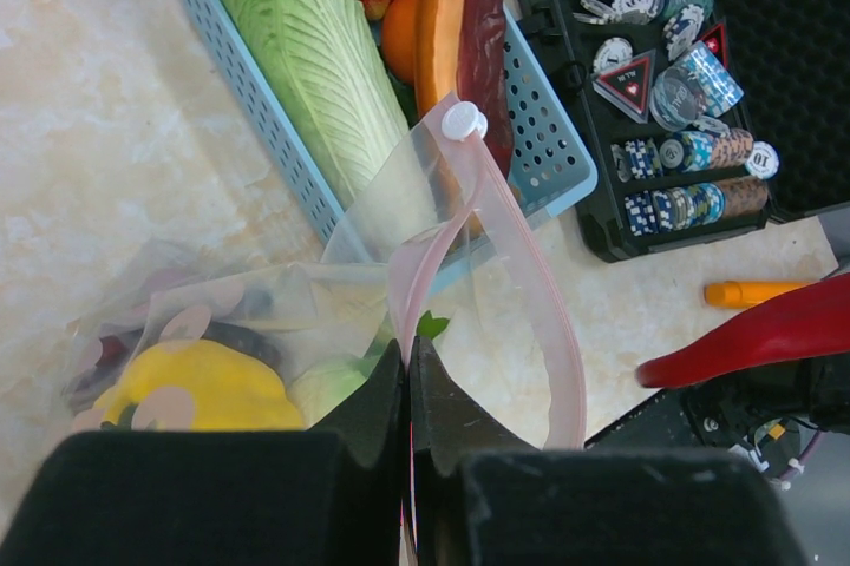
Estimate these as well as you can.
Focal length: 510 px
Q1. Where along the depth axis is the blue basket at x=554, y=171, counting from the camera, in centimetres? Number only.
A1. 42.3

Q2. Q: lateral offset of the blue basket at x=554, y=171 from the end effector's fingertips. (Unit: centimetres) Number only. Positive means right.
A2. 11.9

